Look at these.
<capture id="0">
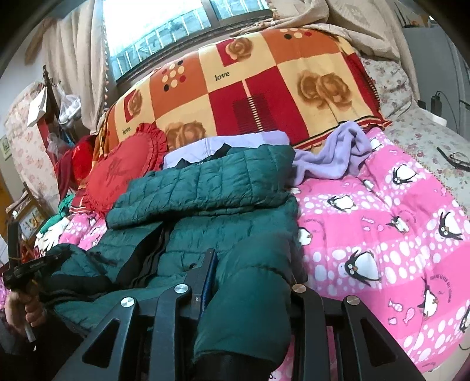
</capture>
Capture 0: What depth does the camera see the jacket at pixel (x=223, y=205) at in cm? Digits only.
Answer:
29.8
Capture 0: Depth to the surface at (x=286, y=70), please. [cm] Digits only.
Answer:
44.8
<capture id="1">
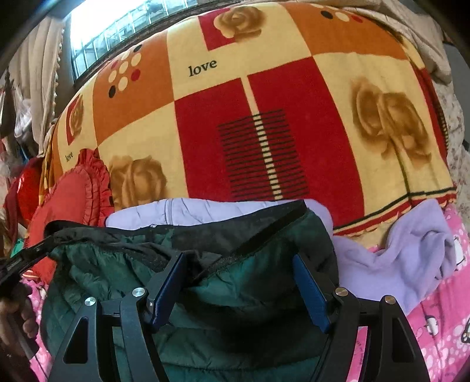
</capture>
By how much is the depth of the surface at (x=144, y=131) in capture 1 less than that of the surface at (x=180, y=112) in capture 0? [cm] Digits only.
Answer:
29.2
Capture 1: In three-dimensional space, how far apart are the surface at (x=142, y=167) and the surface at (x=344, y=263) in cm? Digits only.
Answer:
39.9
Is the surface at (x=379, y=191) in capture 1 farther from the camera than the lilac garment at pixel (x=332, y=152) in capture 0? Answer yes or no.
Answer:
no
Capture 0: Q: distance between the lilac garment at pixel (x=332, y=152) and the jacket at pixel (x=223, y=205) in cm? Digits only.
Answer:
33.4
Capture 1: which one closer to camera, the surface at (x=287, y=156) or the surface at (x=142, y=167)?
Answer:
surface at (x=287, y=156)
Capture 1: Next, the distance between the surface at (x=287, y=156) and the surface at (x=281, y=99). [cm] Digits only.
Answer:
9.4
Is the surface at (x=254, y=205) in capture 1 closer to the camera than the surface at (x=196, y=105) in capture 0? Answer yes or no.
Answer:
yes
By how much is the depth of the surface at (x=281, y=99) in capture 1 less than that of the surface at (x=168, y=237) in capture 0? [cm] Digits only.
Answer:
5.4
